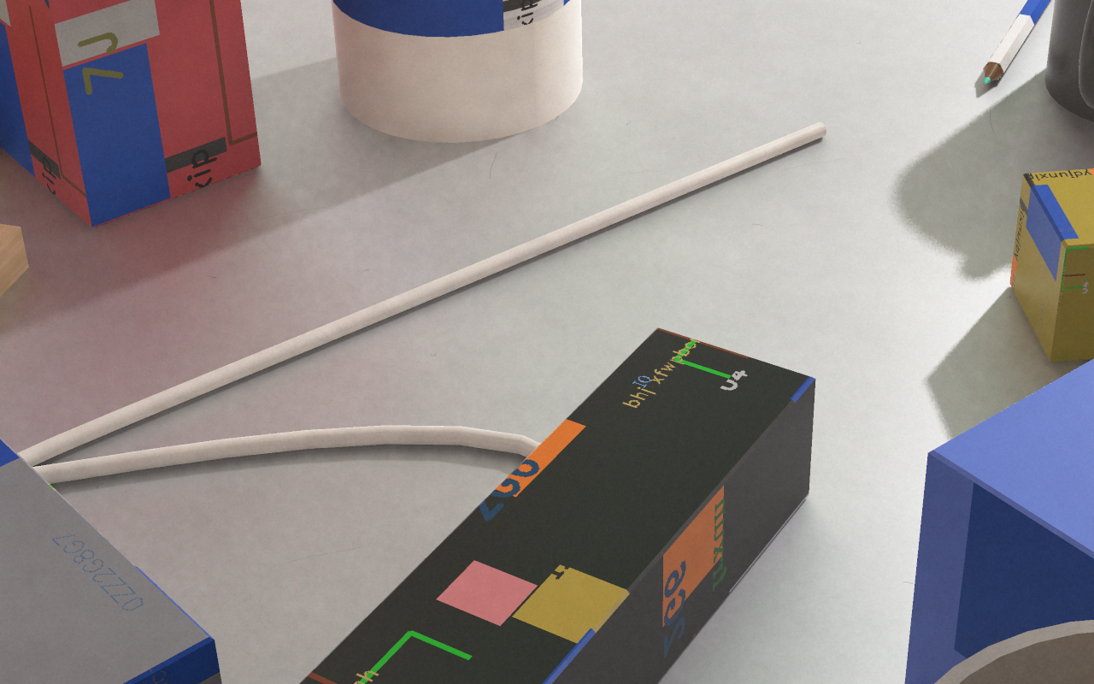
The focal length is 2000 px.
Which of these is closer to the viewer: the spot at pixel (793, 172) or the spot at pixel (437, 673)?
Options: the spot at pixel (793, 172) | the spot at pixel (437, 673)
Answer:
the spot at pixel (437, 673)
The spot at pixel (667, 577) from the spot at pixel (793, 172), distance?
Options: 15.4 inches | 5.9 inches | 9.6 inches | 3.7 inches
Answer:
9.6 inches
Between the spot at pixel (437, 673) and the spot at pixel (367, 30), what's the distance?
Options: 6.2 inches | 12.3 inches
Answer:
12.3 inches
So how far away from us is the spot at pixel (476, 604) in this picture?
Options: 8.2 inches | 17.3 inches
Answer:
17.3 inches
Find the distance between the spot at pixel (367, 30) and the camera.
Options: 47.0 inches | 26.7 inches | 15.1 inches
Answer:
26.7 inches
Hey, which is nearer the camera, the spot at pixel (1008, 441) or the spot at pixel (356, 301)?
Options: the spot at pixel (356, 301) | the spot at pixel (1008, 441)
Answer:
the spot at pixel (1008, 441)
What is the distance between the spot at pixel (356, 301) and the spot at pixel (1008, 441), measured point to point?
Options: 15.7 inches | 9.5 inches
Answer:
9.5 inches
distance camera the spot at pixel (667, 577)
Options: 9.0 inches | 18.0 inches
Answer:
18.0 inches
